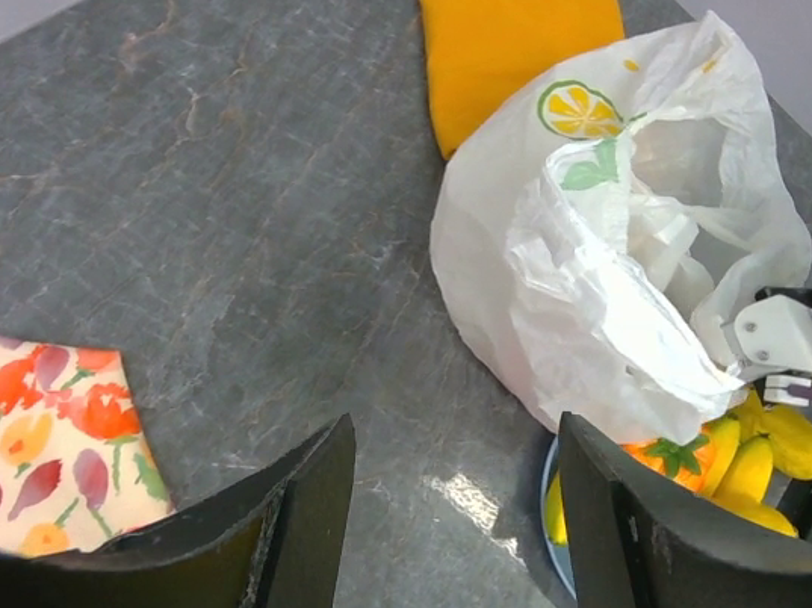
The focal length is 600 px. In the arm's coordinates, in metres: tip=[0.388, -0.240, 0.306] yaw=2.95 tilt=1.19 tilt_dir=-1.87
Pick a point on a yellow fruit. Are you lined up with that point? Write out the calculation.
Yellow fruit: at (747, 478)
Where the gripper would land if lowered straight down: (354, 500)
Error right in the image ~ 0.283 m
Error up in the image ~ 0.016 m
Image right, in the arm's axes = (cos(yaw), sin(yaw)) = (cos(2.95), sin(2.95)) = (-0.982, 0.190)
Image up, in the arm's axes = (-sin(yaw), cos(yaw)) = (-0.190, -0.982)
Move = error right * image right + error up * image up = 0.283 * (-0.982, 0.190) + 0.016 * (-0.190, -0.982) = (-0.281, 0.038) m
New position = tip + move = (0.388, -0.240) + (-0.281, 0.038) = (0.107, -0.202) m
Distance to move = sqrt((-0.281)**2 + 0.038**2) = 0.284 m
Lined up (within 0.02 m)? 0.284 >= 0.02, so no
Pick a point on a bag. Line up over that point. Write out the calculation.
Bag: at (616, 214)
Where the gripper would land if lowered straight down: (354, 500)
Error right in the image ~ 0.116 m
Error up in the image ~ 0.142 m
Image right, in the arm's axes = (cos(yaw), sin(yaw)) = (cos(2.95), sin(2.95)) = (-0.982, 0.190)
Image up, in the arm's axes = (-sin(yaw), cos(yaw)) = (-0.190, -0.982)
Move = error right * image right + error up * image up = 0.116 * (-0.982, 0.190) + 0.142 * (-0.190, -0.982) = (-0.141, -0.117) m
New position = tip + move = (0.388, -0.240) + (-0.141, -0.117) = (0.247, -0.357) m
Distance to move = sqrt((-0.141)**2 + (-0.117)**2) = 0.183 m
Lined up before moving (within 0.02 m)? 0.183 >= 0.02, so no
